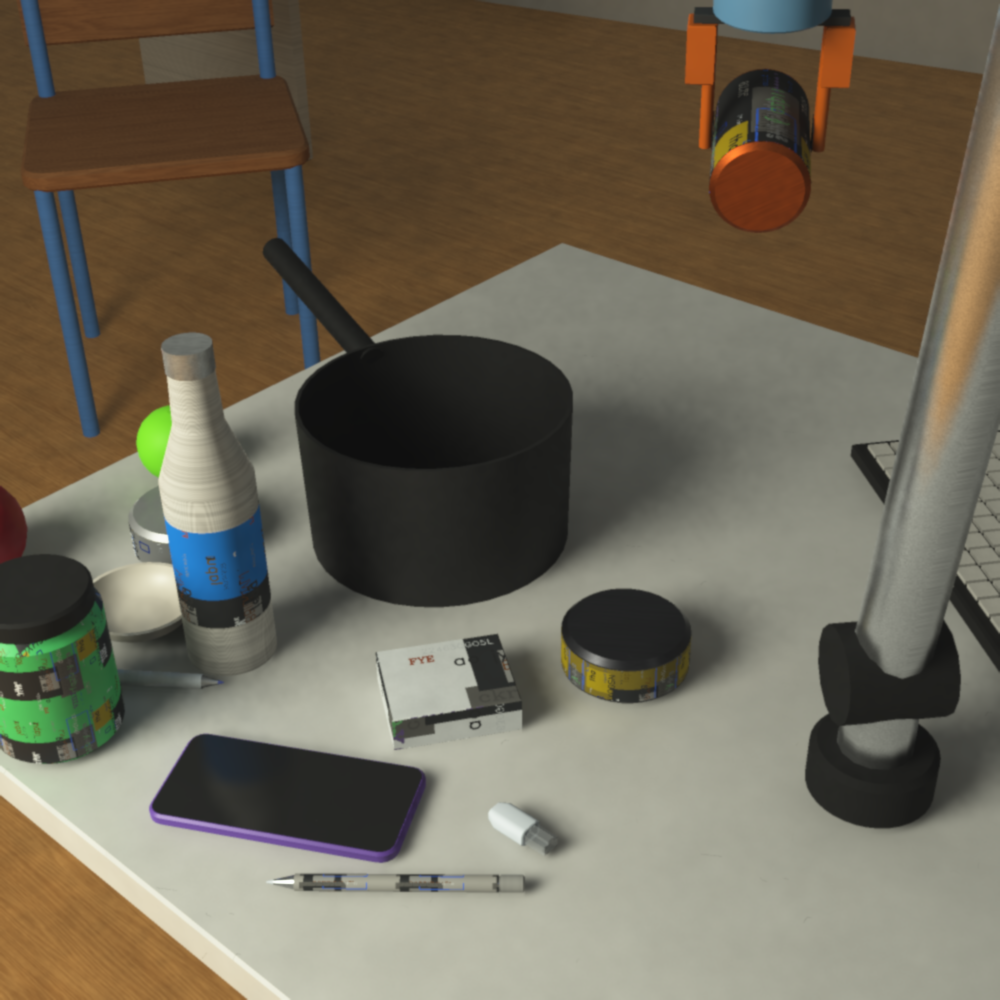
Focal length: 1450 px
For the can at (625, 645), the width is 0.083 m.
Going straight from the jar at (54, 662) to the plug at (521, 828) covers 0.290 m.
